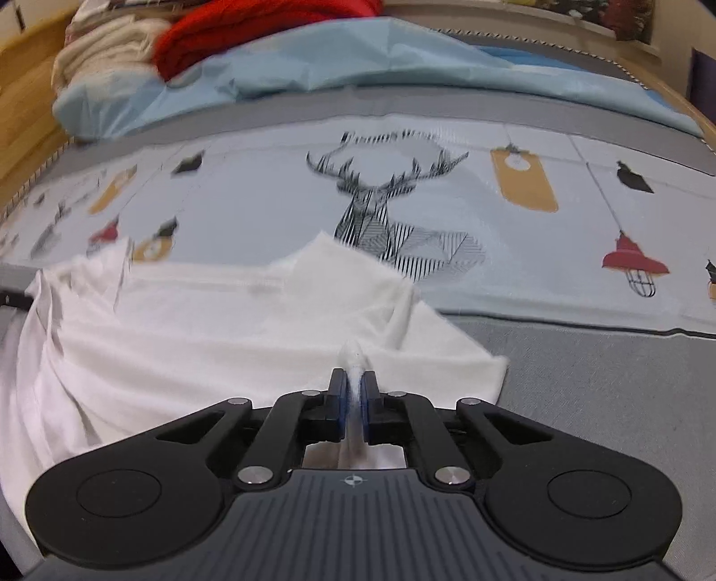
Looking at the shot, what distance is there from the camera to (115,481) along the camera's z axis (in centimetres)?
4.5

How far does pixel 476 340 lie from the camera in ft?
0.671

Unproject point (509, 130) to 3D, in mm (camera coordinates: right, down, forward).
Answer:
(204, -226, 369)

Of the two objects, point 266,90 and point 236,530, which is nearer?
point 236,530

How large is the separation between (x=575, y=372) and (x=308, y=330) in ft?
0.580

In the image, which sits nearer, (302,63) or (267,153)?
(267,153)

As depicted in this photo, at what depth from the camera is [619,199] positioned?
26.9 centimetres

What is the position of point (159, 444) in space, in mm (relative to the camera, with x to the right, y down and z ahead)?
(-43, 32, 60)

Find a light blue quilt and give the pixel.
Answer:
(314, 71)

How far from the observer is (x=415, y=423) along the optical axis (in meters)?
0.079

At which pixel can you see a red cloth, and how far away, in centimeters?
(251, 31), 54.2 centimeters

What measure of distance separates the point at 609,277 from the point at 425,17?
110.9 cm

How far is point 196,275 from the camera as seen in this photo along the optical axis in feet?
0.902

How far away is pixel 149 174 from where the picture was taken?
456 mm

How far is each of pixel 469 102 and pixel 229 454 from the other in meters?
0.544

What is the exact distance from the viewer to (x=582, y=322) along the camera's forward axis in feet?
0.650

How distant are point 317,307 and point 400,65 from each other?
1.646 feet

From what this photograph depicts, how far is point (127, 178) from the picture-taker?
471mm
